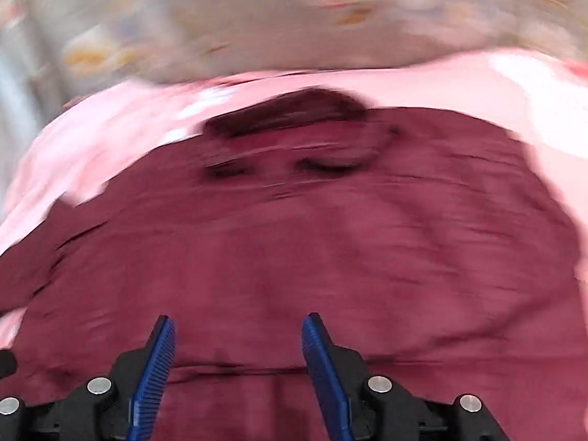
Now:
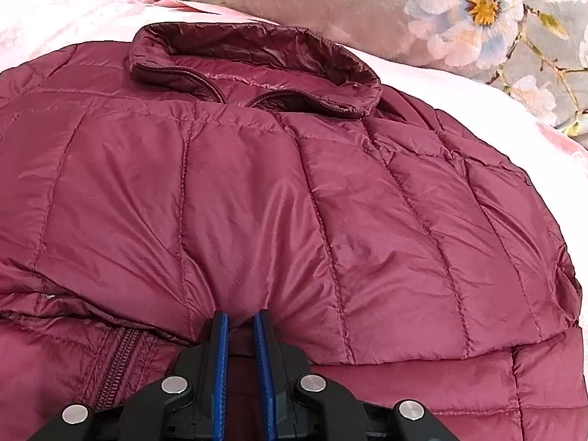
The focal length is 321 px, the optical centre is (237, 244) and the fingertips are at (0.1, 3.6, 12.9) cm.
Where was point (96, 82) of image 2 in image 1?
[179, 183]
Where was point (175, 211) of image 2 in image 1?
[252, 289]
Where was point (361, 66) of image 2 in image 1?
[366, 105]
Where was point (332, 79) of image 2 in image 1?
[352, 119]
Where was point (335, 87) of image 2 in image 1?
[355, 129]
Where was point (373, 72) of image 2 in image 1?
[378, 107]
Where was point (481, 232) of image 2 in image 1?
[485, 226]
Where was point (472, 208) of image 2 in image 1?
[476, 206]
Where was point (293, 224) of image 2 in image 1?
[337, 277]
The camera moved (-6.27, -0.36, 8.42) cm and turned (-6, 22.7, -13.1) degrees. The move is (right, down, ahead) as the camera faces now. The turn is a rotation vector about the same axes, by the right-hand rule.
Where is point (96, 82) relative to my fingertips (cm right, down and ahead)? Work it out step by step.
Same point in image 1: (179, 183)
Lens distortion: too large to triangulate
Estimated depth: about 22.6 cm
Right of the camera: about -11.9 cm
Down from the camera: about -13.6 cm
From the fingertips = (right, down, depth) - fingertips = (-11.9, -13.6, 22.6) - (0.1, 3.6, 12.9) = (-12.0, -17.2, 9.7) cm
Would the fingertips close on that exact spot? no
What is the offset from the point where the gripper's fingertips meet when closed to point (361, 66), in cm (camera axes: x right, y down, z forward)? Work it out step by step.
Same point in image 1: (366, 105)
Lens distortion: large, but it mostly cancels out here
Corrected for the turn = (366, 105) rotated by (6, -22.7, 13.1) degrees = (266, 96)
Parallax in x = 266 - 361 = -95 px
Pixels from centre = 266 - 237 = 29 px
Depth = (focal length * move right - pixels from centre * move ahead) / parallax = (321 * (-6.27) - 29 * 8.42) / (-95) = (-2012.67 - 244.18) / (-95) = -2256.85 / (-95) = 23.8 cm
Right of the camera: about 11.0 cm
Down from the camera: about -15.8 cm
From the fingertips = (right, down, depth) - fingertips = (11.0, -15.8, 23.8) - (0.1, 3.6, 12.9) = (10.9, -19.4, 10.9) cm
Would the fingertips close on that exact spot? no
